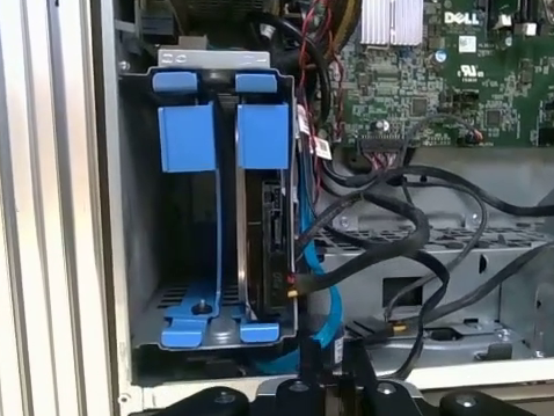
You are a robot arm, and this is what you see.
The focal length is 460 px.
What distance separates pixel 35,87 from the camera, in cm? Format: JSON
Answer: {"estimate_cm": 32.4}
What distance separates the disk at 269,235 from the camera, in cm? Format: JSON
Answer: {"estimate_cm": 19.8}
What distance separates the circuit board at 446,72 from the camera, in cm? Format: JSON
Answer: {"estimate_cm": 33.2}
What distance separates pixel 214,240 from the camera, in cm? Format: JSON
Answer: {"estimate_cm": 32.8}
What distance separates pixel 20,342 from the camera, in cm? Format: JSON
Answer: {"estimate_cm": 33.6}
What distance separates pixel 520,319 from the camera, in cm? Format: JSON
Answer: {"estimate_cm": 24.3}
